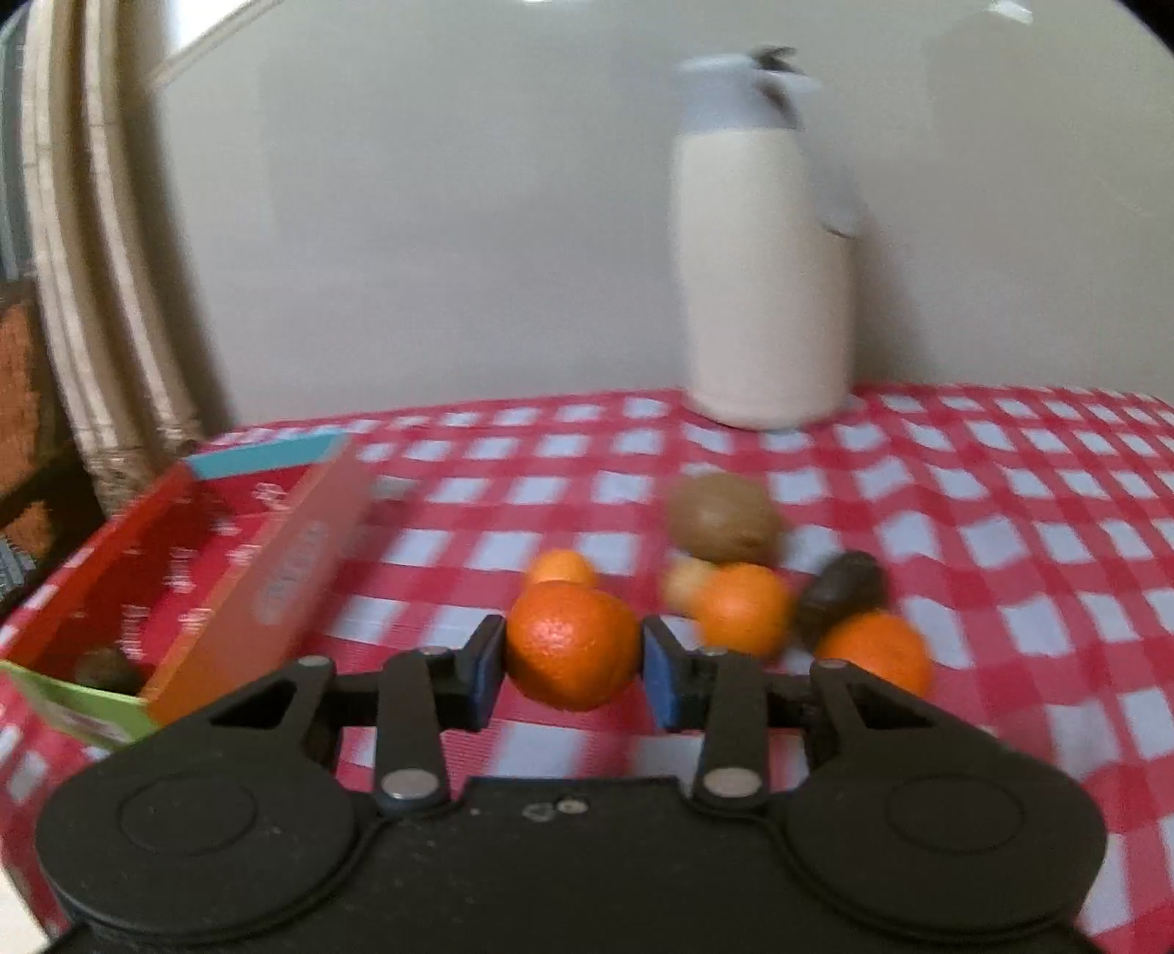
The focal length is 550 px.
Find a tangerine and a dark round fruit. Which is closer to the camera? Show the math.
Tangerine: pixel (572, 641), depth ≈ 11.9 cm
Dark round fruit: pixel (850, 588), depth ≈ 17.3 cm
Compare the depths: 11.9 < 17.3
Closer to the camera: tangerine
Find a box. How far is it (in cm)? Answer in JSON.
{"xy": [205, 581], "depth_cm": 30.0}
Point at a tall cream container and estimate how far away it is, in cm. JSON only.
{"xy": [764, 197], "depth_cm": 27.9}
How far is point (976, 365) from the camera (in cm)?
40.2
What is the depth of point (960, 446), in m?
0.301
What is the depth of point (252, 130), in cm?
43.9
